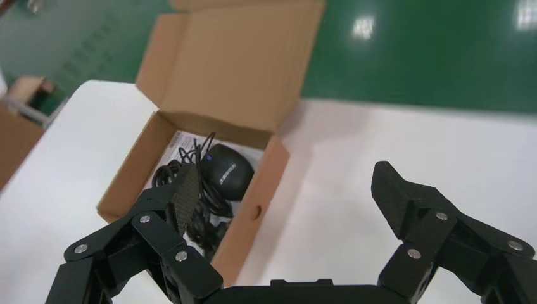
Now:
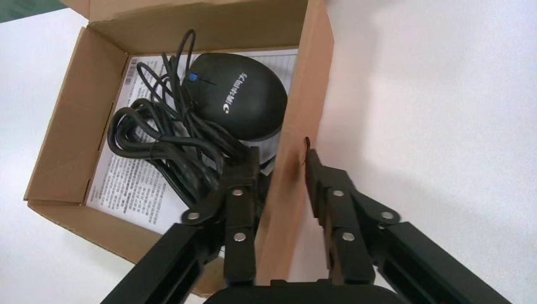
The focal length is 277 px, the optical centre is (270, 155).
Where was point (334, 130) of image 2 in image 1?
[281, 202]
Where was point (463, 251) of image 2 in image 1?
hidden
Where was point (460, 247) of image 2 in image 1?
hidden
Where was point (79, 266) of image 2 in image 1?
hidden
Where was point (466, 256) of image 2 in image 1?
hidden
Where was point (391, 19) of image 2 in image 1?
[319, 152]
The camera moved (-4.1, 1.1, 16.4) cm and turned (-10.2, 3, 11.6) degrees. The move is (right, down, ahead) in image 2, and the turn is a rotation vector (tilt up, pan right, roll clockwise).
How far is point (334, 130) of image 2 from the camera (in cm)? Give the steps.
Match in image 1: (281, 202)
Lens distortion: small
With the camera's turn undone = (281, 202) rotated by (10.2, -3, -11.6) degrees = (271, 151)
Disparity in x = 271 - 334 = -63 px
Pixels from centre = 271 - 270 = 1 px
Depth = (focal length * move right - pixels from centre * move ahead) / disparity = (277 * (-4.1) - 1 * 16.4) / (-63) = (-1135.7 - 16.4) / (-63) = -1152.1 / (-63) = 18.3 cm
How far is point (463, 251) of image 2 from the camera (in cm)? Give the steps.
Match in image 1: hidden, so can't triangulate
Depth by eye: about 14.3 cm
